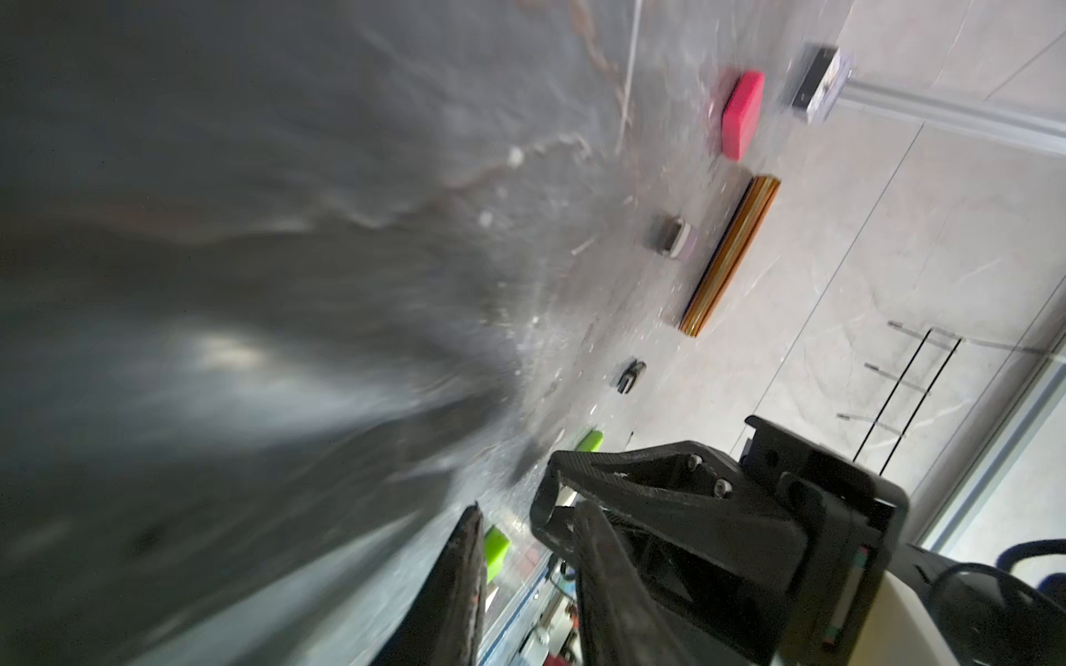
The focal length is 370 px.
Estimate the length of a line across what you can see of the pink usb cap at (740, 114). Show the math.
Real size ≈ 4.2 cm
Endpoints: (730, 158), (752, 70)
Apparent size = √((752 - 730)² + (158 - 70)²) = 91 px
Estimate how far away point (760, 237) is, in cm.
73.9
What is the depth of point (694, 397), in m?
0.785
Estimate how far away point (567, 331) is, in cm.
11.4
